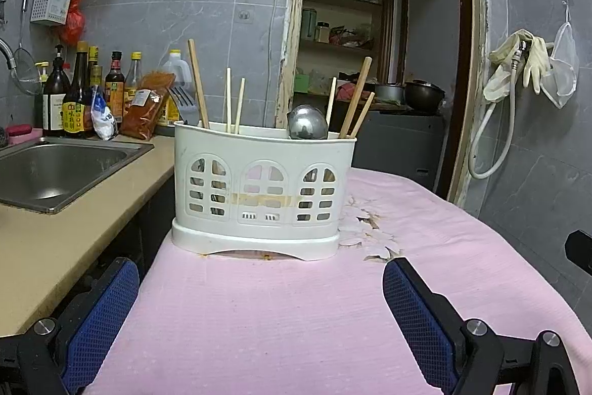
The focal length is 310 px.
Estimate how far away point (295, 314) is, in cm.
22.7
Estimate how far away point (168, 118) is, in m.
0.839
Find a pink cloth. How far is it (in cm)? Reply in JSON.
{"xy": [256, 364], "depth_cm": 17.3}
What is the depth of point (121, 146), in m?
0.705
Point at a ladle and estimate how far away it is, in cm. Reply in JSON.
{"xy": [308, 124], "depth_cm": 29.4}
